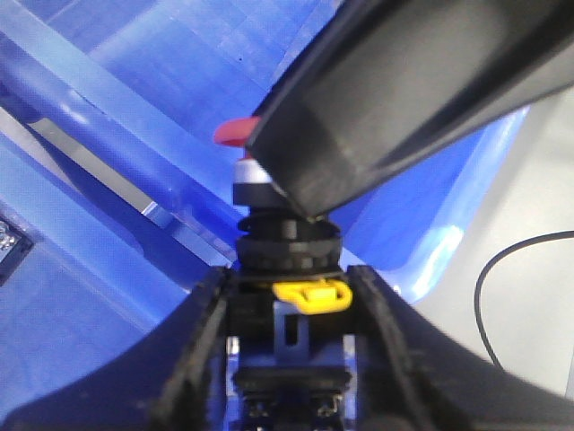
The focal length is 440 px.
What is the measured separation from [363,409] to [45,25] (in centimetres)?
19.9

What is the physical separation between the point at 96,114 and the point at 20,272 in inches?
6.15

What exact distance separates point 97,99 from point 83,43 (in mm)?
209

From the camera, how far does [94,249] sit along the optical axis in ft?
0.553

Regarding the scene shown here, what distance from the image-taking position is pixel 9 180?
6.74 inches

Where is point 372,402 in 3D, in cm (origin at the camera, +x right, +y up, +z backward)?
(1.8, -4.4, -9.4)

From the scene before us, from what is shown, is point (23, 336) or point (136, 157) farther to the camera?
point (23, 336)

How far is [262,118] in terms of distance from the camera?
97 millimetres

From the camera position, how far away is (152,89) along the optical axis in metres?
0.366

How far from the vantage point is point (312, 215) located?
0.100 metres

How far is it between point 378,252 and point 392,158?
0.538 ft

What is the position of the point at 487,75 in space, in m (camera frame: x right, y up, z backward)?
(0.038, 0.023, -0.084)

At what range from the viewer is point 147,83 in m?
0.366

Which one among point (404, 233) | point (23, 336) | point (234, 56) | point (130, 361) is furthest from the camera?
point (234, 56)

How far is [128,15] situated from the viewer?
15.00 inches

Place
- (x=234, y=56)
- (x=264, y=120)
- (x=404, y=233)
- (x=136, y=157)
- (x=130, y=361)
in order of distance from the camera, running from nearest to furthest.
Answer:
1. (x=130, y=361)
2. (x=264, y=120)
3. (x=136, y=157)
4. (x=404, y=233)
5. (x=234, y=56)

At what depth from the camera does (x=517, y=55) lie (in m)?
0.082

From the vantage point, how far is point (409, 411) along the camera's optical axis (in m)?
0.076

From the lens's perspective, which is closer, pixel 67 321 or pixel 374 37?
pixel 374 37

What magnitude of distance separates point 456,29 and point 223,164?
0.124 metres

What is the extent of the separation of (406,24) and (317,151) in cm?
3.0

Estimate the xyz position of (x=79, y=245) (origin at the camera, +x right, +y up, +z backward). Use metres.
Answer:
(-0.079, -0.019, -0.168)

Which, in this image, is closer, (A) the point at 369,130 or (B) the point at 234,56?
(A) the point at 369,130
